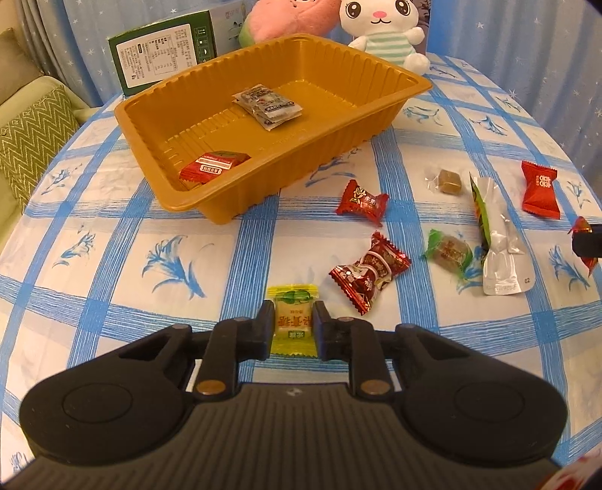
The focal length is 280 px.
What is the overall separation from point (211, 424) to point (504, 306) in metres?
0.208

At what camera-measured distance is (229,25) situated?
401 mm

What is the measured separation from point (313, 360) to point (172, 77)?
316 mm

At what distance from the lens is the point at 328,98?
32.3cm

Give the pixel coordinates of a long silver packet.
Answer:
(496, 245)

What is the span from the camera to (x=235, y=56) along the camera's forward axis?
287mm

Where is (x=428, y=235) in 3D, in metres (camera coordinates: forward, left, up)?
(0.204, -0.106, 0.003)

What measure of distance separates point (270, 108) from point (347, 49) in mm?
129

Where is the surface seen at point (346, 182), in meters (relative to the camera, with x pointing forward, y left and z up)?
(0.242, -0.046, 0.049)

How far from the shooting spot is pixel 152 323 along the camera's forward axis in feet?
0.561

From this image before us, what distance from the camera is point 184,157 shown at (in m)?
0.271

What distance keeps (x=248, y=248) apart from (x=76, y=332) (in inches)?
6.29

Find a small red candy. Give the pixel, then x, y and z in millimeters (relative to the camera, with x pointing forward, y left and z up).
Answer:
[362, 201], at (207, -51, 28)

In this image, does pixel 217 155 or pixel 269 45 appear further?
pixel 269 45

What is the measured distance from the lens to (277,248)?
0.670 ft

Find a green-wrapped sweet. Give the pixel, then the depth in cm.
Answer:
(449, 252), 17.7 cm

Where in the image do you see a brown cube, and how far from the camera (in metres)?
(447, 181), 0.224 metres

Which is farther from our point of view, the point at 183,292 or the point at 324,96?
the point at 324,96

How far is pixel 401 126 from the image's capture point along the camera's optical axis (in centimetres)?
29.2

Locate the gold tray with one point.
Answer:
(285,166)

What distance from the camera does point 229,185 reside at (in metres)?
0.156

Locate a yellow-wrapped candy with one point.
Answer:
(294, 323)

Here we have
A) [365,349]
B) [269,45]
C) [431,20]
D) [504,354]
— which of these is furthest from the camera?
[431,20]
